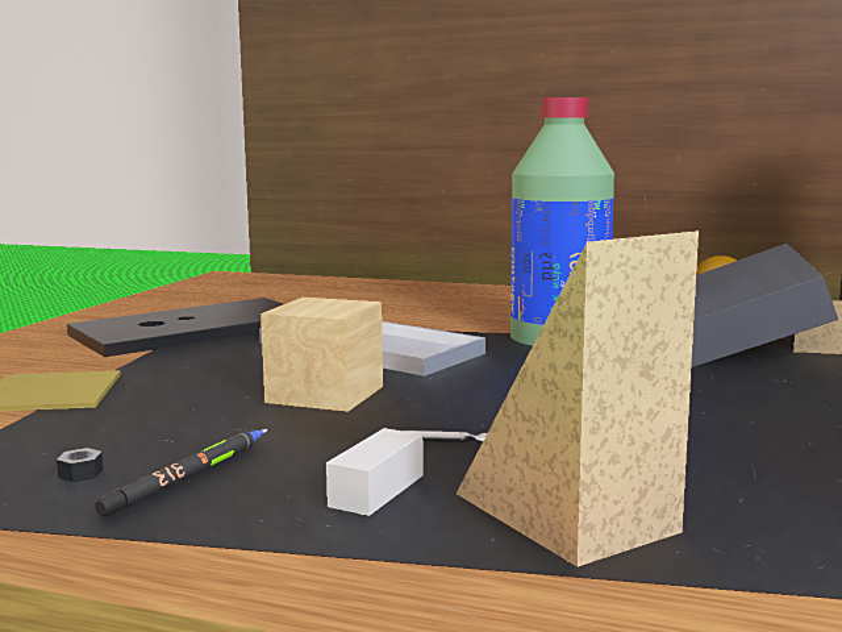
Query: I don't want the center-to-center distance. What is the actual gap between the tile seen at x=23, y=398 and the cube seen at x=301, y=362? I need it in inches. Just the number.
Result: 4
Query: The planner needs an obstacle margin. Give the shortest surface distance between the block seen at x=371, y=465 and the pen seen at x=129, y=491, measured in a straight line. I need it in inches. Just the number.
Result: 3
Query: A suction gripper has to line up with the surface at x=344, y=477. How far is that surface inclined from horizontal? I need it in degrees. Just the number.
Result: 90
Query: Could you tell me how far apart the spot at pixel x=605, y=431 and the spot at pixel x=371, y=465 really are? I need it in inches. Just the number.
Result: 4
